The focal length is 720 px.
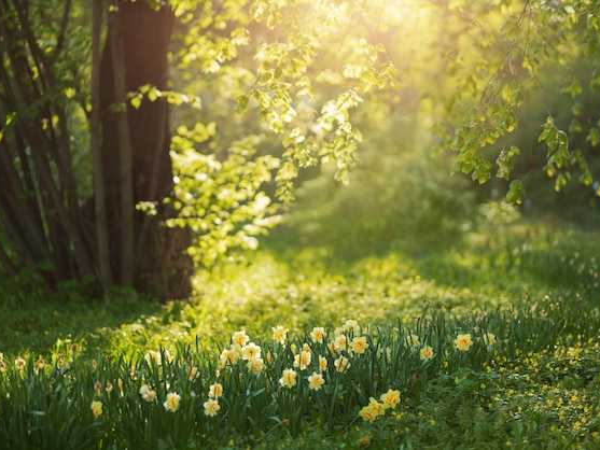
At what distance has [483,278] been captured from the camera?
29.2ft

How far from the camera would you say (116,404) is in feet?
12.8

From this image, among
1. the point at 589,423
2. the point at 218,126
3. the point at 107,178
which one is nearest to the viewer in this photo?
the point at 589,423

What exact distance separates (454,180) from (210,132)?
8.73 m

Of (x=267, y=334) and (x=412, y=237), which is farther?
(x=412, y=237)

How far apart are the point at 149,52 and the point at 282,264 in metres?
4.67

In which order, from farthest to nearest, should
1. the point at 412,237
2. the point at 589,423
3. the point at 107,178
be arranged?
the point at 412,237, the point at 107,178, the point at 589,423

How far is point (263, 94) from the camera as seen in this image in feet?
16.7

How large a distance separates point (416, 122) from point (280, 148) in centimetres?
655

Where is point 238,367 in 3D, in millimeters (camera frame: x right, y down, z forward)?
(-362, 842, 4228)

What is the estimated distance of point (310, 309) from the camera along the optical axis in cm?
750

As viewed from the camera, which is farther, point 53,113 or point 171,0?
point 53,113

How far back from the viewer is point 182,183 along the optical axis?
7673 millimetres

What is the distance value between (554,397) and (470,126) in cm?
174

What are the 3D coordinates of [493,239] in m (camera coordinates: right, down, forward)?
(3.30, 0.25, 12.15)

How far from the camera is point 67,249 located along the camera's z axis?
768cm

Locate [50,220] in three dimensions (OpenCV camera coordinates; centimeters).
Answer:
(-265, -5, 763)

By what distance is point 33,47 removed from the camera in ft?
22.3

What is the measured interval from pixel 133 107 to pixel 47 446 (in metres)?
4.60

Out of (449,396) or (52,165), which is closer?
(449,396)

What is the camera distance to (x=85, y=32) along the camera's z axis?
8.50 meters

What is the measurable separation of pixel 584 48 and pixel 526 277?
4.14 m

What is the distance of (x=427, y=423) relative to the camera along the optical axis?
12.8 ft
